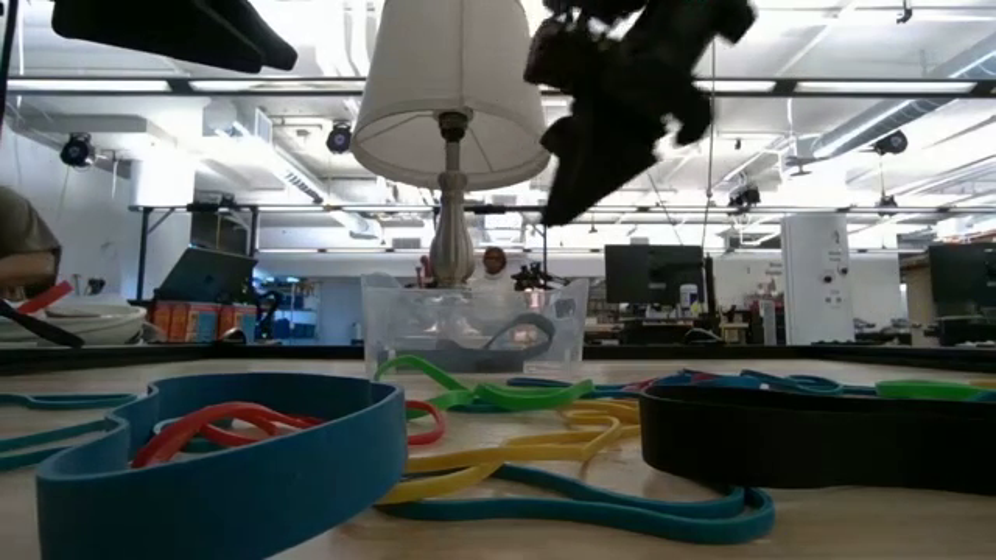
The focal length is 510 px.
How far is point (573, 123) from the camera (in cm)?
40.8
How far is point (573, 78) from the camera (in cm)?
36.8
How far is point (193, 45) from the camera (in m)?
0.241
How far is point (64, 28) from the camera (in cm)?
22.1
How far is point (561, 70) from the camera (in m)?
0.360
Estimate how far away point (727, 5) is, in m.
0.368
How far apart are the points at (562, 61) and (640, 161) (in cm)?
8.6
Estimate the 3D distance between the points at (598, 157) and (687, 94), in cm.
7.5
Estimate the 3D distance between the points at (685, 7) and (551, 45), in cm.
10.2
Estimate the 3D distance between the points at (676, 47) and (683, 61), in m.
0.012
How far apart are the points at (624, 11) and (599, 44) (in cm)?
7.8
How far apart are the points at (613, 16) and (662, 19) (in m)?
0.055
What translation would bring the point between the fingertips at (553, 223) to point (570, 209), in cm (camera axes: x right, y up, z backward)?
1.0, 0.7, 2.0
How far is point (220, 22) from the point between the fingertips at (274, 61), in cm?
3.1
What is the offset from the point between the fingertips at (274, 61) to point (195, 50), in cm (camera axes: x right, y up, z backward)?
-2.8, -0.5, 2.3
